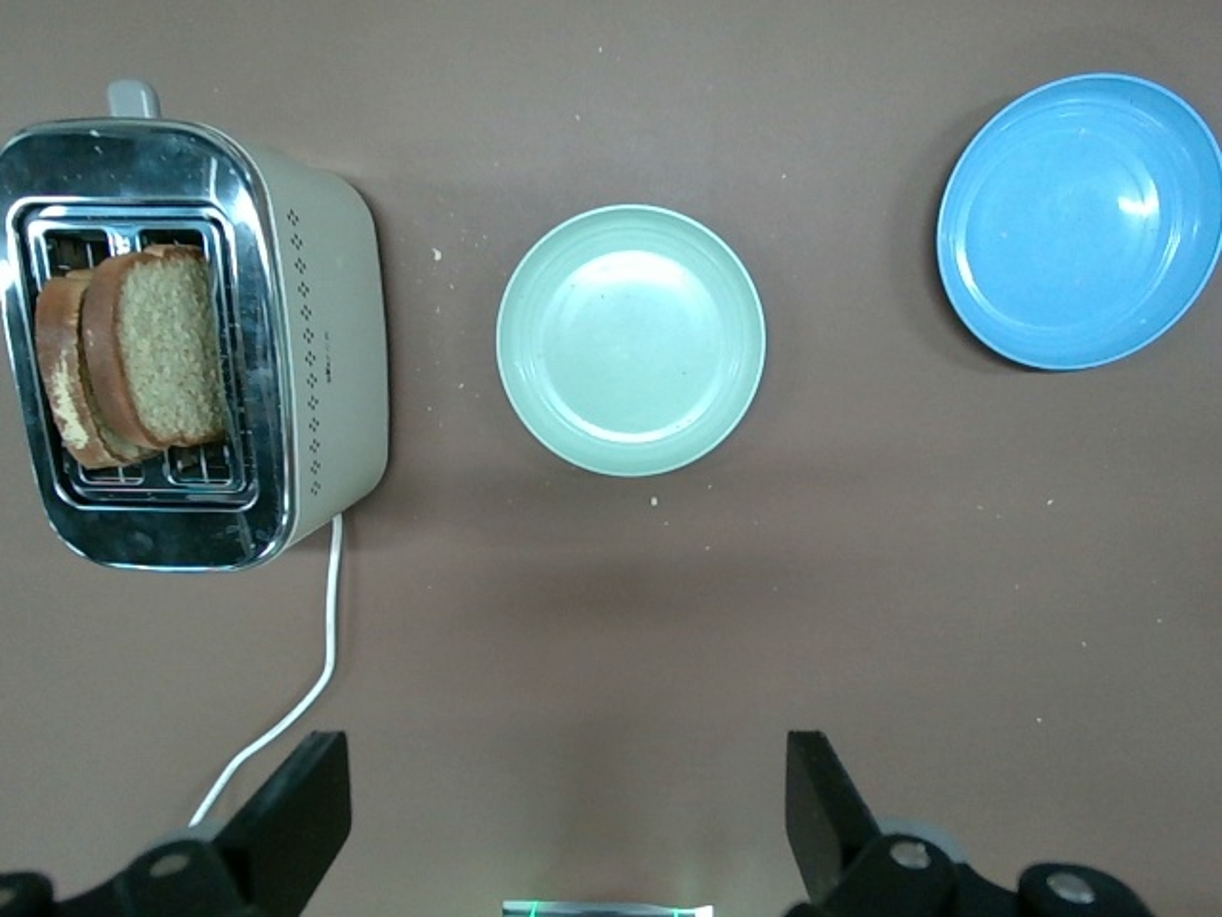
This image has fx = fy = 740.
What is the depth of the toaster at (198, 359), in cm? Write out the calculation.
Real size ≈ 24.3 cm
Edge pixels: (174, 121), (220, 568)
Size in pixels = sqrt((220 - 174)^2 + (568 - 121)^2) = 449 px
Depth = focal length * real size / size in pixels = 740 * 24.3 / 449 = 40.0 cm
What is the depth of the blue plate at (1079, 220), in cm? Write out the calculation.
Real size ≈ 19.9 cm
Edge pixels: (1079, 77), (1079, 367)
Size in pixels = 367 - 77 = 290 px
Depth = focal length * real size / size in pixels = 740 * 19.9 / 290 = 50.8 cm
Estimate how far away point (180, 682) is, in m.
0.654
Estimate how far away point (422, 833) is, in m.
0.678
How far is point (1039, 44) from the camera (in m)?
0.511
